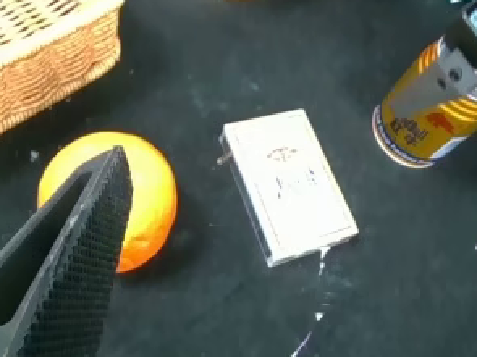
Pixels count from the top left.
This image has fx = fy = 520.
Operator: If this photo were flipped top-to-bottom, on which side of centre would the orange at (152, 210) be: right or left?
Robot: left
Operator: If the image were flipped left-to-right, on which side of the orange at (152, 210) would the gold can at (443, 102) be, left or right?
Robot: left
Operator: Facing the lens head-on, would the gold can at (443, 102) be off to your right or left?
Robot: left
